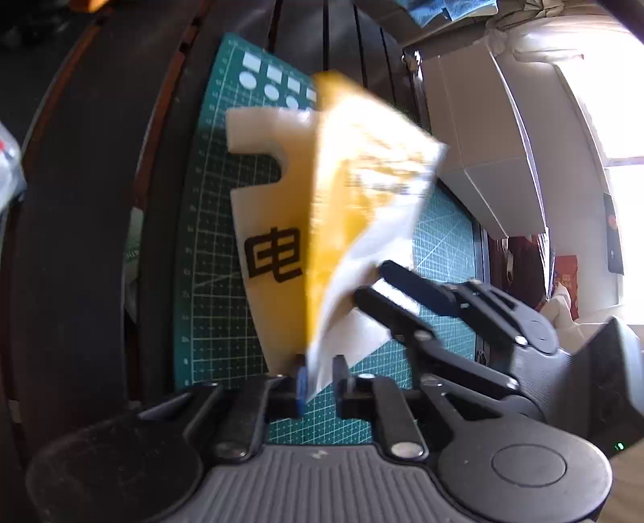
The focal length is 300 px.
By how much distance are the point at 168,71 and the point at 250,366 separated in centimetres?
20.3

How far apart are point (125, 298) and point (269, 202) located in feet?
0.333

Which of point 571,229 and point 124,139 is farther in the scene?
point 571,229

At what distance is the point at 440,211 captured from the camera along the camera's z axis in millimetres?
389

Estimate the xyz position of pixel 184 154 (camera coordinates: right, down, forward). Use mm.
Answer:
(-81, -82, 151)

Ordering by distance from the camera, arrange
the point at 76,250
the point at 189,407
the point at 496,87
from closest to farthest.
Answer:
the point at 189,407
the point at 76,250
the point at 496,87

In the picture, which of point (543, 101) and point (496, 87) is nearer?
point (496, 87)

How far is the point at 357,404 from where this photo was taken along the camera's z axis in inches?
3.69

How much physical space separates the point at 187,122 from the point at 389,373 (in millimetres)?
273

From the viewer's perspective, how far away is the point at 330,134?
0.420ft

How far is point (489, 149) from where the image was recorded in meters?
0.276

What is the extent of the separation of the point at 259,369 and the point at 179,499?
0.137 m

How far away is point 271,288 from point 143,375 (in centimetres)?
8.9

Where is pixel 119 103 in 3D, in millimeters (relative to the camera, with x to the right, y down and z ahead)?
(-117, -110, 118)

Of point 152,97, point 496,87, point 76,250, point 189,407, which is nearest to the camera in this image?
point 189,407

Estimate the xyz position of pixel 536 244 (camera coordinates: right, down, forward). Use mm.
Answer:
(575, -127, 638)

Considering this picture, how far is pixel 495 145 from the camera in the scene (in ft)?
0.888

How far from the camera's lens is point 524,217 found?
15.85 inches

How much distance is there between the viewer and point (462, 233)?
452 mm

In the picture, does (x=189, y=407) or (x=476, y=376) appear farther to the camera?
(x=476, y=376)

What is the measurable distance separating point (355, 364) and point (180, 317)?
0.495ft

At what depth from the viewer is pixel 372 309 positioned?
7.30 inches

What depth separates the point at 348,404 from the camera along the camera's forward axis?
94 mm
